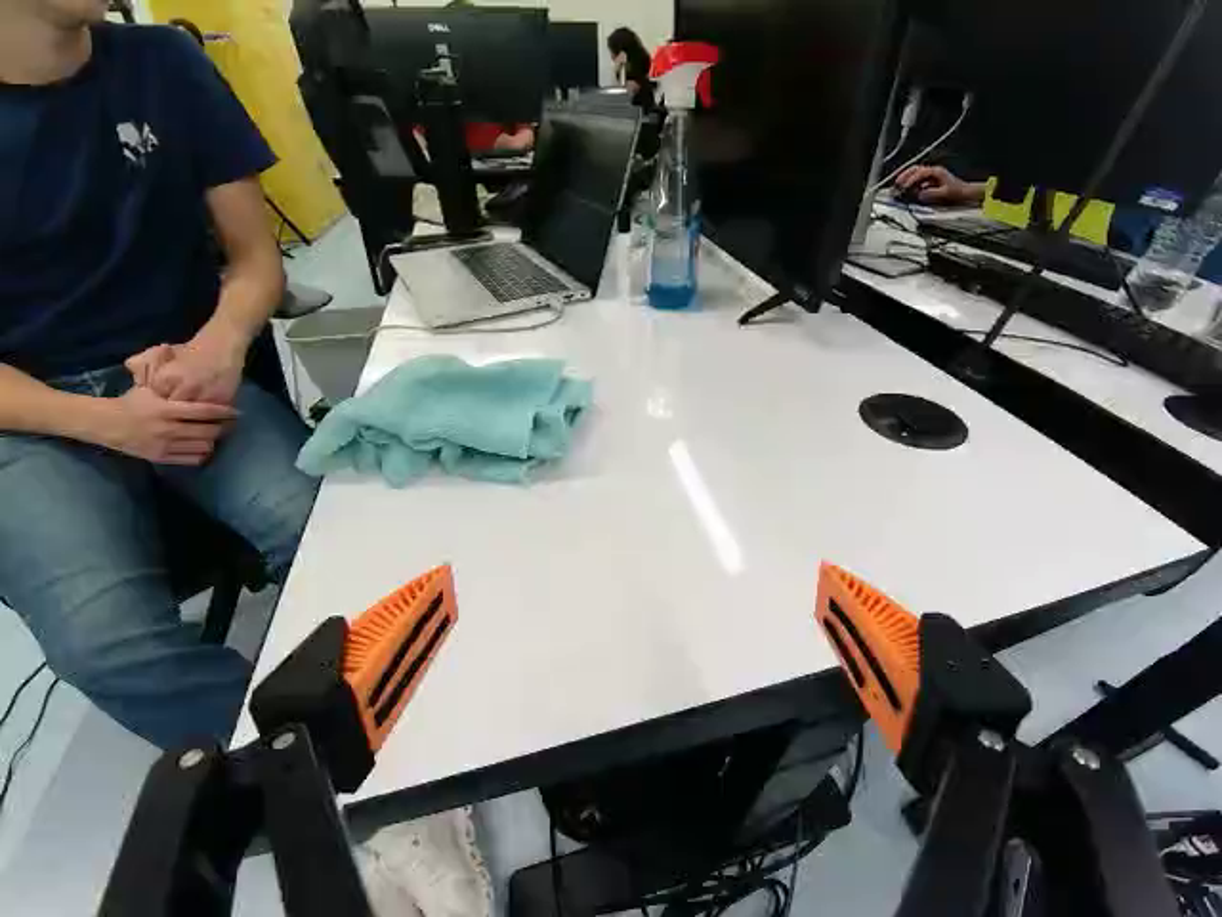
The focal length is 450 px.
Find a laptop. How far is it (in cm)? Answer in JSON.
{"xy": [505, 260], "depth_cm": 72.0}
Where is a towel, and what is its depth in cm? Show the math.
Position in the image: (449, 419)
Endpoints: (323, 421), (579, 421)
Apparent span = 579 − 323 = 256 px
Real span ≈ 18.8 cm
Distance = focal length × real span ÷ apparent span = 450 × 18.8 ÷ 256 = 33.0 cm
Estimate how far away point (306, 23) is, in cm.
106.5
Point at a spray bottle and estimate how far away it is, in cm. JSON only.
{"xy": [669, 180], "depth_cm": 53.0}
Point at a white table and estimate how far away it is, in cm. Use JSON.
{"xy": [764, 553], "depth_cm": 28.9}
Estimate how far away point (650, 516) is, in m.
0.313
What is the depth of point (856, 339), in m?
0.537
